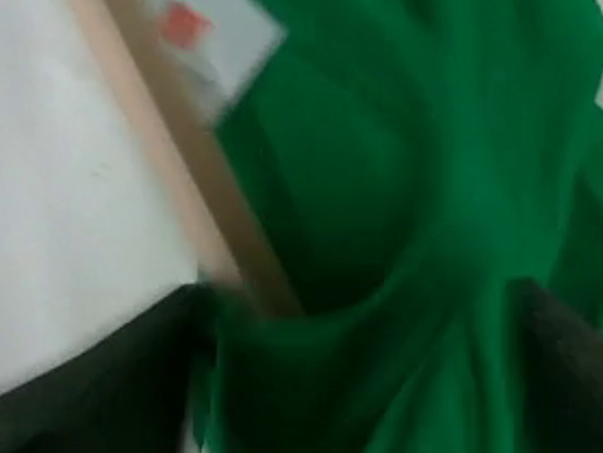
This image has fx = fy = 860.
What is the distance between the camera and the spot at pixel (469,18)?
28.7 cm
Please tell me the depth of the spot at pixel (597,217) as seen from the camera.
27.6 cm
What's the range from the camera to the spot at pixel (326,55)?
27.9 cm
Give the depth of the spot at pixel (63,367) relative to the camera.
10.9 cm
How much distance separates the camera from the spot at pixel (539,105)?
28.5 cm
Can you measure the spot at pixel (63,367) to the spot at pixel (354,202)?
16.9 cm
